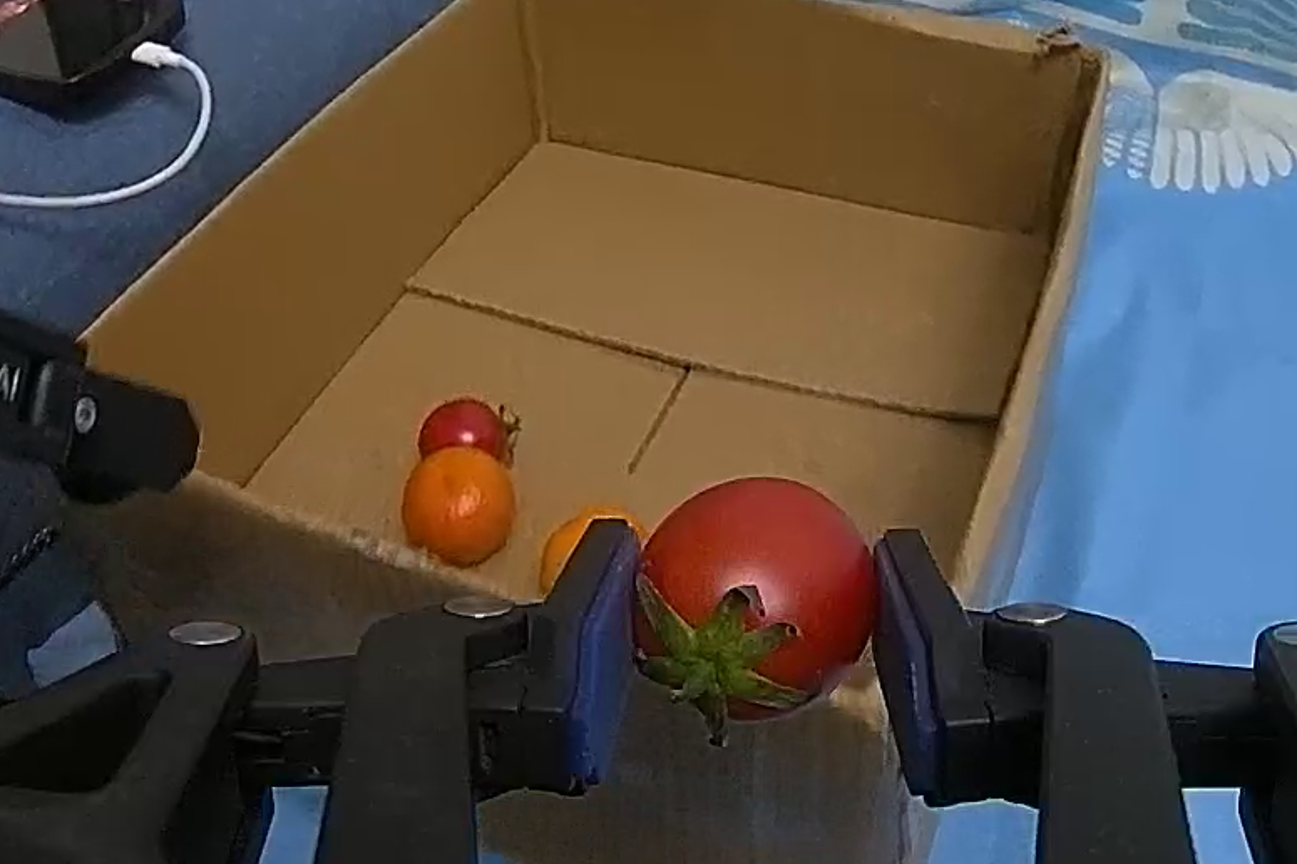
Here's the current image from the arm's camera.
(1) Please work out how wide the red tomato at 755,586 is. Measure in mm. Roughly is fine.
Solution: 27 mm
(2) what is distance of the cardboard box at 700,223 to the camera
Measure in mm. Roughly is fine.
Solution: 579 mm
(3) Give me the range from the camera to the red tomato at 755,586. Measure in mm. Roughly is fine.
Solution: 129 mm
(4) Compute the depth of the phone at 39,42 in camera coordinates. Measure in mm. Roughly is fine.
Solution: 442 mm
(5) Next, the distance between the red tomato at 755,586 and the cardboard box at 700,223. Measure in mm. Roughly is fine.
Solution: 454 mm
